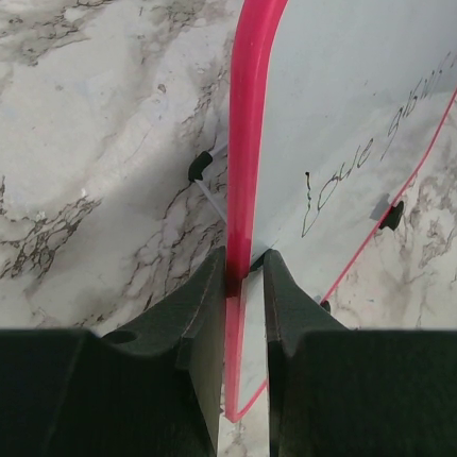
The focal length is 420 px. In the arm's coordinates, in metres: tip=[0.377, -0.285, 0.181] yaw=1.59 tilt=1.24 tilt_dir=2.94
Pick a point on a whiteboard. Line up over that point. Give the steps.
Whiteboard: pixel (357, 37)
Spot straight below the gripper: (125, 294)
Gap right in the picture ≈ 0.002 m
Gap up in the picture ≈ 0.056 m
Picture right, in the arm's axes = (cos(yaw), sin(yaw)) = (cos(1.59), sin(1.59)) = (-0.019, 1.000)
Picture up, in the arm's axes = (-sin(yaw), cos(yaw)) = (-1.000, -0.019)
Move = gap right × picture right + gap up × picture up = 0.002 × (-0.019, 1.000) + 0.056 × (-1.000, -0.019) = (-0.056, 0.001) m
New position = tip + move = (0.377, -0.285) + (-0.056, 0.001) = (0.321, -0.284) m
Length of the move = √((-0.056)² + 0.001²) = 0.056 m
Lined up already (within 0.02 m)? 0.056 ≥ 0.02, so no
